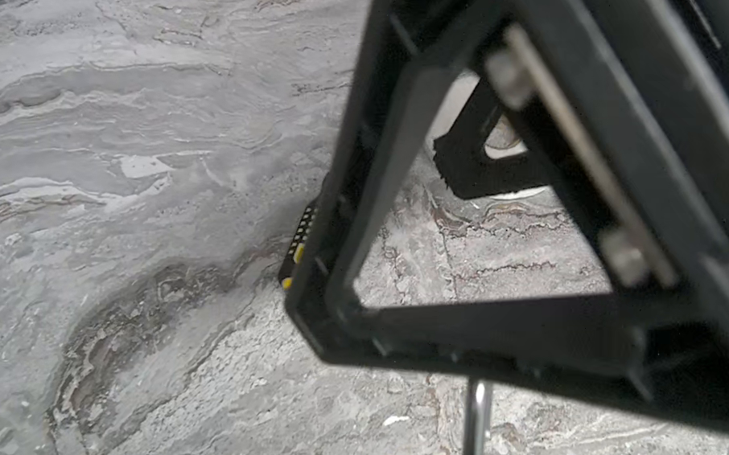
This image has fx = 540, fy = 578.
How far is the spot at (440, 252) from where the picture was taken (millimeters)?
about 370 millimeters
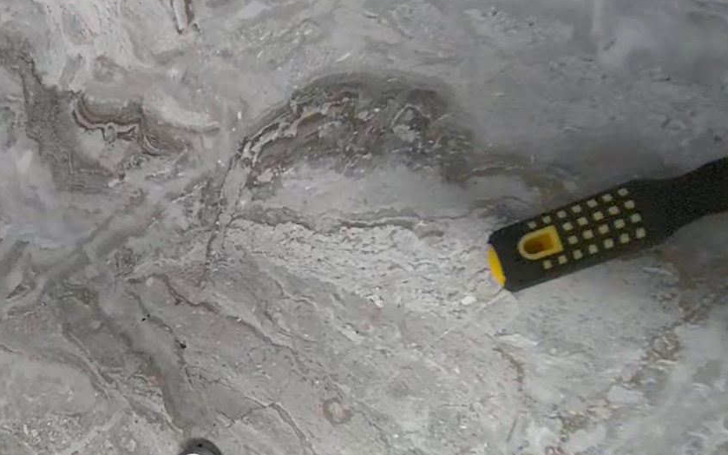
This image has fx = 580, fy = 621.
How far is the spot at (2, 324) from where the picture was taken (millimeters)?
about 322 millimeters
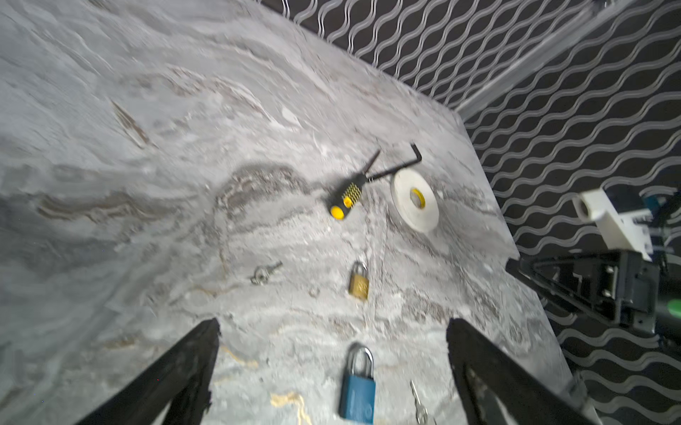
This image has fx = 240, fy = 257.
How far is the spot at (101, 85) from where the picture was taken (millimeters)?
about 229 millimeters
